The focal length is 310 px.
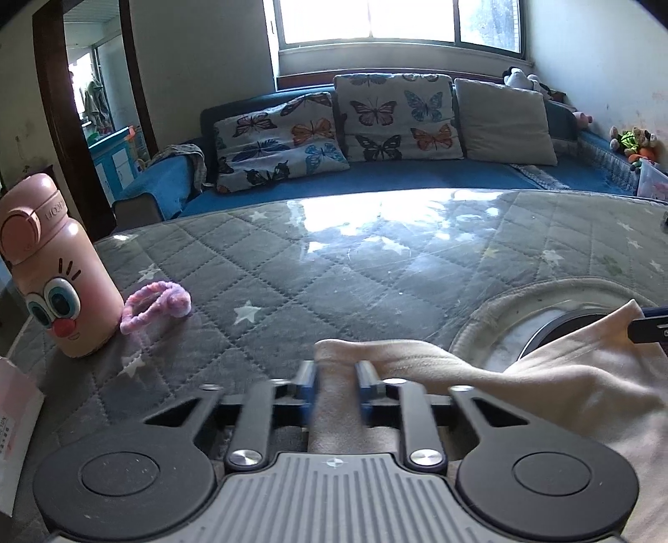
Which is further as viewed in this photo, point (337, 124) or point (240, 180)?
point (337, 124)

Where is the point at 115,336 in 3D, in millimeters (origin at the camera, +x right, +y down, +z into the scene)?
(-196, 37, 221)

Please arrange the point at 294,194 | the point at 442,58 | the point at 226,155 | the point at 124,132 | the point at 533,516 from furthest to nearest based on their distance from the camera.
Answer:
1. the point at 124,132
2. the point at 442,58
3. the point at 226,155
4. the point at 294,194
5. the point at 533,516

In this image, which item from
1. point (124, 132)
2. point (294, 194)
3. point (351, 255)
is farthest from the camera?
point (124, 132)

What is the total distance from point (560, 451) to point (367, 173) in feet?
4.561

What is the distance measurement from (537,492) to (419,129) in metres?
1.638

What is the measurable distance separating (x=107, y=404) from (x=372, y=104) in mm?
1592

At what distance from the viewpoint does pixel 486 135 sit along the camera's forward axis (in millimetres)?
1398

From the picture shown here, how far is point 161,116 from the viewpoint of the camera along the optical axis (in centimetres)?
142.2

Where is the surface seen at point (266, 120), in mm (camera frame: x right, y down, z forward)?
(-351, -854, 1342)

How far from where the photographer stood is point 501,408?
0.258 ft

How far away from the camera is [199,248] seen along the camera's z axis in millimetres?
313

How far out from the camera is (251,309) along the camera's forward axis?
0.770 feet

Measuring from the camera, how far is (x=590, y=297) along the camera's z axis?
0.212 meters

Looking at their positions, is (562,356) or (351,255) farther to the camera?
(351,255)

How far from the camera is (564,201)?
0.349m

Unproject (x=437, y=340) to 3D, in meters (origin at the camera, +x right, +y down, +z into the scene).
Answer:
(0.066, 0.031, 0.199)

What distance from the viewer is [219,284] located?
262 mm

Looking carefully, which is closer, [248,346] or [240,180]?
[248,346]

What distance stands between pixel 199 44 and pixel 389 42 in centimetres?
138.7

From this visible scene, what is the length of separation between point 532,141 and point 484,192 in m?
1.537

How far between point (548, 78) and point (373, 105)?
1792 millimetres

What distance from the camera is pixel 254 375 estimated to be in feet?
0.621
